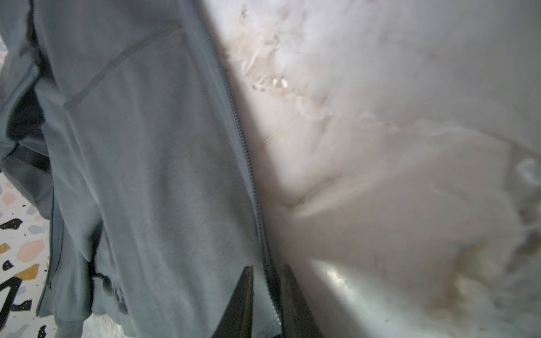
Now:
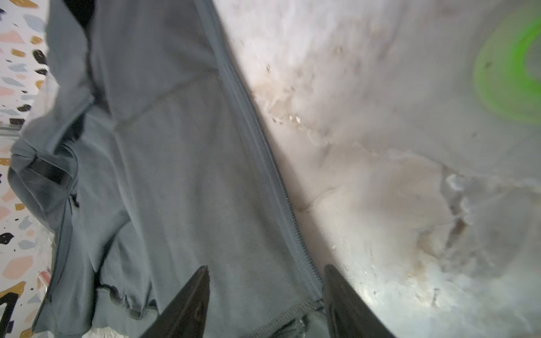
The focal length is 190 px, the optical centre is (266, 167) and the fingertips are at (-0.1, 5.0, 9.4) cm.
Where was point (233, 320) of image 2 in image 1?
[211, 333]
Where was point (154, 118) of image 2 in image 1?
[108, 90]
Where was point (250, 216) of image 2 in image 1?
[224, 213]
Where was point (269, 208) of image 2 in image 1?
[249, 203]
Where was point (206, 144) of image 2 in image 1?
[170, 121]
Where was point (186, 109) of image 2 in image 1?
[145, 76]
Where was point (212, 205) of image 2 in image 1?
[181, 197]
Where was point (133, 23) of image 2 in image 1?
out of view
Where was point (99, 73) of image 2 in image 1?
[41, 36]
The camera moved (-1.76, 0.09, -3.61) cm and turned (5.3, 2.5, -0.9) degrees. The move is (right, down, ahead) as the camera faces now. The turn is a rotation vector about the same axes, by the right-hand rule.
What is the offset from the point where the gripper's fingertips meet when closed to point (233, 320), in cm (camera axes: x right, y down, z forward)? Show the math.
In image 1: (211, 333)
Lens distortion: small
With the camera's turn undone = (211, 333) rotated by (-5.3, -2.5, 0.9) degrees = (193, 369)
Shift in y = 369 − 320 = 49 px
Pixels from centre = 369 − 167 = 202 px
Depth = (focal length × move down − pixels from centre × move ahead) ÷ shift = (190 × 0.09 − 202 × (-3.61)) ÷ 49 = (17.1 − (-729.22)) ÷ 49 = 746.32 ÷ 49 = 15.2 cm
Right of the camera ≈ -2.7 cm
Down from the camera ≈ 11.5 cm
Offset = (right, down, depth) − fingertips = (-2.7, 11.5, 15.2) − (-0.1, 5.0, 9.4) = (-2.6, 6.5, 5.8) cm
Between the fingers? no
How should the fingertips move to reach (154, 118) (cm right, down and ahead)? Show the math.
In image 1: (108, 90)
Lens distortion: small
With the camera's turn undone = (108, 90) rotated by (-5.3, -2.5, 0.9) degrees = (100, 105)
Shift in x = 100 − 154 = -54 px
Pixels from centre = 100 − 266 = -166 px
Depth = (focal length × move right − pixels from centre × move ahead) ÷ shift = (190 × (-1.76) − (-166) × (-3.61)) ÷ (-54) = (-334.4 − 599.26) ÷ (-54) = -933.66 ÷ (-54) = 17.3 cm
Right of the camera ≈ -10.2 cm
Down from the camera ≈ -4.2 cm
Offset = (right, down, depth) − fingertips = (-10.2, -4.2, 17.3) − (-0.1, 5.0, 9.4) = (-10.1, -9.2, 7.9) cm
Between the fingers? no
